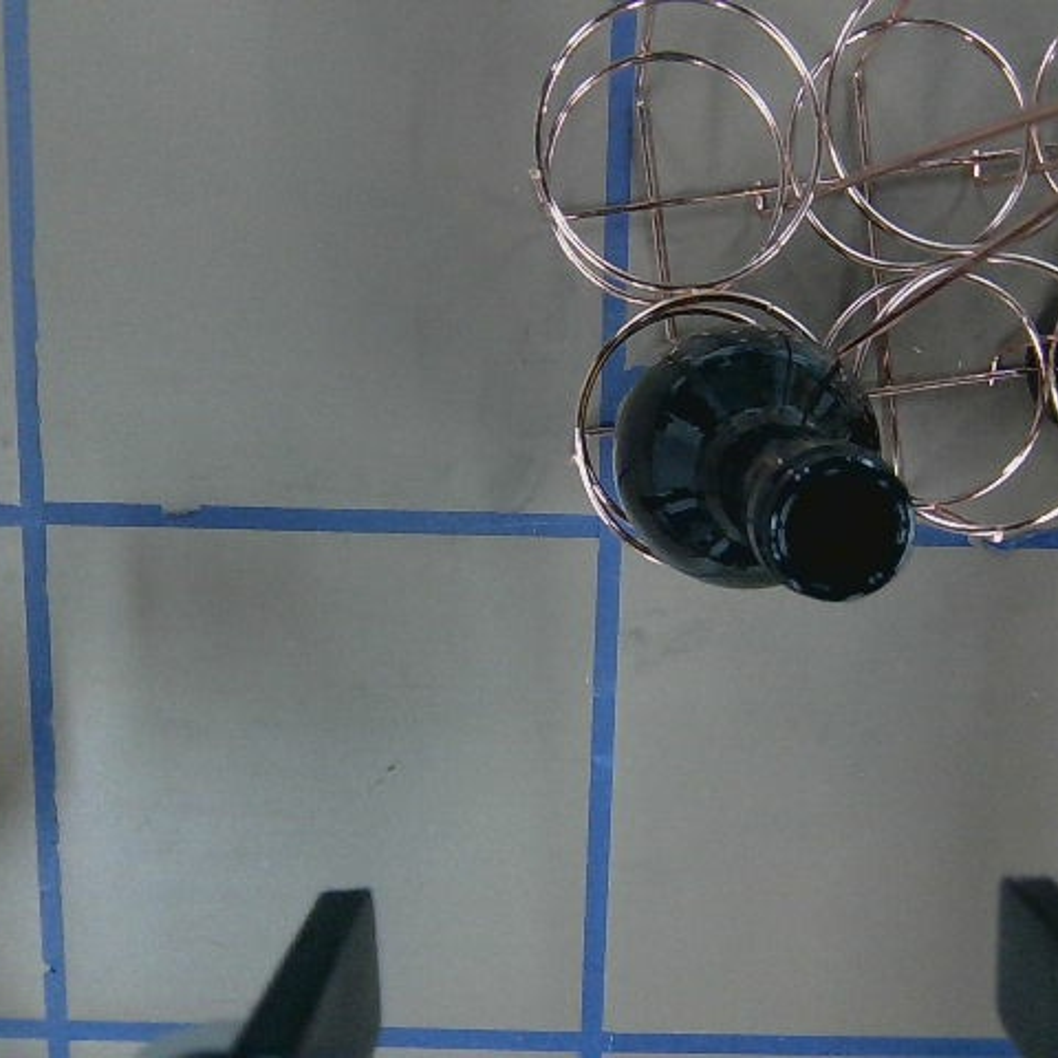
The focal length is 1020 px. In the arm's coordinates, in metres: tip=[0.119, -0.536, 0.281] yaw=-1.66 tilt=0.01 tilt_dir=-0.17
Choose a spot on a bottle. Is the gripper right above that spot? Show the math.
Bottle: at (754, 479)
Where the gripper would land: (634, 613)
Error right in the image ~ 0.019 m
Error up in the image ~ 0.065 m
Image right, in the arm's axes = (cos(yaw), sin(yaw)) = (cos(-1.66), sin(-1.66)) = (-0.089, -0.996)
Image up, in the arm's axes = (-sin(yaw), cos(yaw)) = (0.996, -0.089)
Move = error right * image right + error up * image up = 0.019 * (-0.089, -0.996) + 0.065 * (0.996, -0.089) = (0.063, -0.025) m
New position = tip + move = (0.119, -0.536) + (0.063, -0.025) = (0.182, -0.561) m
Distance to move = sqrt(0.063**2 + (-0.025)**2) = 0.068 m
Lined up (within 0.02 m)? 0.068 >= 0.02, so no
